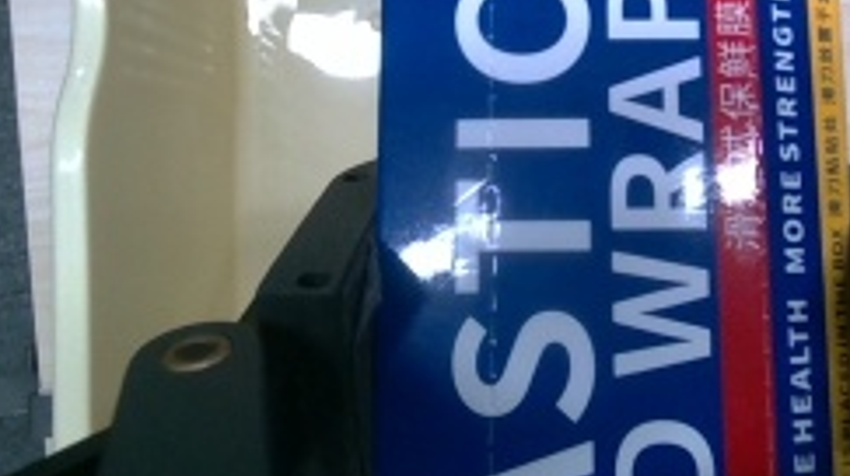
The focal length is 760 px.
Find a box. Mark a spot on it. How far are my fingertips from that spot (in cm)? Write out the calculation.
Where the fingertips would meet: pixel (589, 215), depth ≈ 11.4 cm
Box: pixel (606, 180), depth ≈ 8.4 cm
Ahead = object depth - fingertip depth = 8.4 - 11.4 = -3.0 cm
Right of the fingertips ≈ -0.1 cm
Down from the fingertips ≈ -0.6 cm
Straight-line distance = √(ahead² + right² + down²) = √((-3.0)² + (-0.1)² + (-0.6)²) = 3.1 cm
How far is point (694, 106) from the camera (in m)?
0.086
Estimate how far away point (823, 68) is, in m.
0.087
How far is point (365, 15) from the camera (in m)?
0.378
